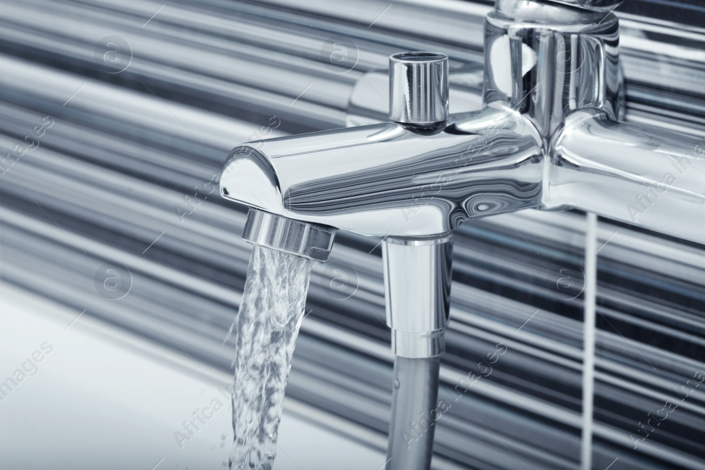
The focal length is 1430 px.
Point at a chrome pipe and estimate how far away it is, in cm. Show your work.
Position in the image: (418, 293)
Edge pixels: (417, 358), (419, 239)
Size in the image = √((419 − 417)² + (358 − 239)²) = 119 px
Physical size ≈ 4.2 cm
Distance = focal length × physical size / size in the image = 1430 × 4.2 / 119 = 50.5 cm
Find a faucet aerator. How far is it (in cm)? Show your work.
Position in the image: (289, 235)
Edge pixels: (246, 225), (333, 246)
Size in the image = √((333 − 246)² + (246 − 225)²) = 89 px
Physical size ≈ 2.9 cm
Distance = focal length × physical size / size in the image = 1430 × 2.9 / 89 = 46.6 cm
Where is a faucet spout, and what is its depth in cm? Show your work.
Position in the image: (394, 175)
Edge pixels: (220, 186), (541, 166)
Size in the image = √((541 − 220)² + (186 − 166)²) = 322 px
Physical size ≈ 10.5 cm
Distance = focal length × physical size / size in the image = 1430 × 10.5 / 322 = 46.6 cm
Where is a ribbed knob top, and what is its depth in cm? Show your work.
Position in the image: (419, 88)
Edge pixels: (419, 52), (419, 125)
Size in the image = 125 − 52 = 73 px
Physical size ≈ 2.4 cm
Distance = focal length × physical size / size in the image = 1430 × 2.4 / 73 = 47.0 cm
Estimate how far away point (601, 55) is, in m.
0.488
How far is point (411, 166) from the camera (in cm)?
46.7
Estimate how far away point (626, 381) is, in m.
0.589
